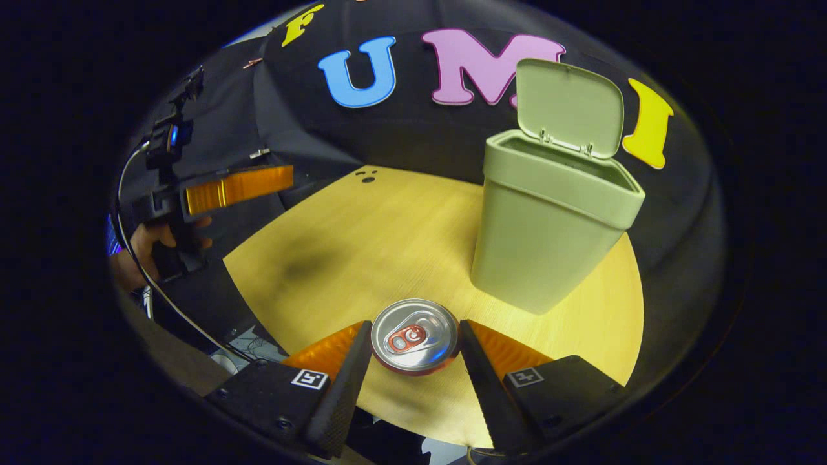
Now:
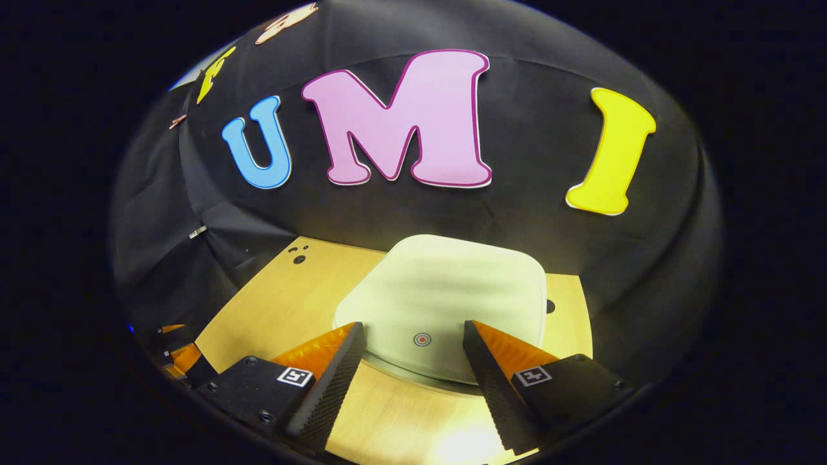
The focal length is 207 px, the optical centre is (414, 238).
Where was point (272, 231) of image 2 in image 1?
[339, 158]
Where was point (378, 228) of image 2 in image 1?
[458, 153]
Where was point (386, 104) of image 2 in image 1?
[496, 55]
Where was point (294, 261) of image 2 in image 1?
[363, 180]
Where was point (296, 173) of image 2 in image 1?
[396, 94]
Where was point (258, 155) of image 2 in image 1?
[358, 79]
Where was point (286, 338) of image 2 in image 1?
[351, 239]
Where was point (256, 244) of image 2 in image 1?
[319, 168]
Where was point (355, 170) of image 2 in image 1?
[461, 93]
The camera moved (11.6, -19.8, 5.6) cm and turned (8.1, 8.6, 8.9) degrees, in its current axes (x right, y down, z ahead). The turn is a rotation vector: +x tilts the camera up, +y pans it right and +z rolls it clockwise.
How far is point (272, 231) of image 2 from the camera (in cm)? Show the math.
Match in image 1: (339, 158)
Lens distortion: too large to triangulate
Depth by eye ≈ 76.4 cm
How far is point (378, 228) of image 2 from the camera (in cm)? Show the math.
Match in image 1: (458, 153)
Lens distortion: too large to triangulate
Depth by eye ≈ 56.6 cm
